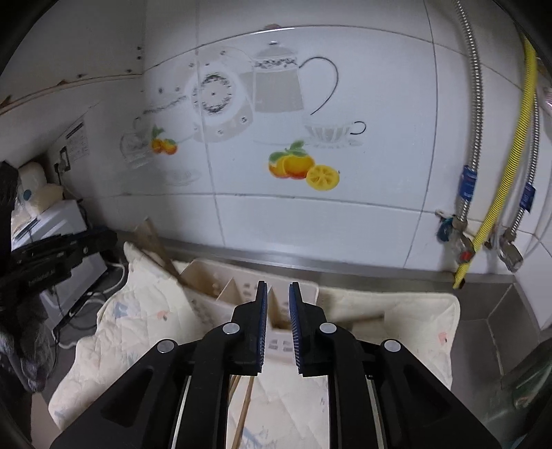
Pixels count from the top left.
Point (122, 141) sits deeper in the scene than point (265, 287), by twenty-one centimetres.
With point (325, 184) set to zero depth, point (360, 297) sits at five centimetres.
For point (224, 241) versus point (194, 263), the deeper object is point (224, 241).
